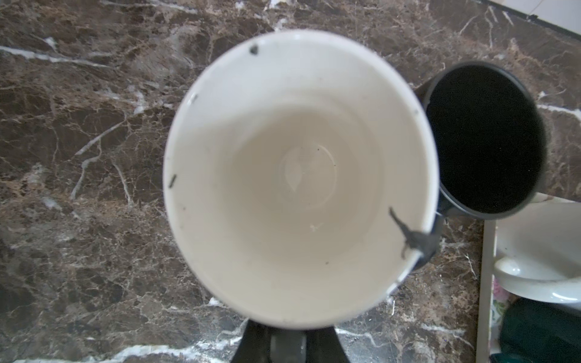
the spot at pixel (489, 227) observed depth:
20.5 centimeters.
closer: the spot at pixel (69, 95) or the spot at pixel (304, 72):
The spot at pixel (304, 72).
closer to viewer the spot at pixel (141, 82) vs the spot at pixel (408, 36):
The spot at pixel (141, 82).
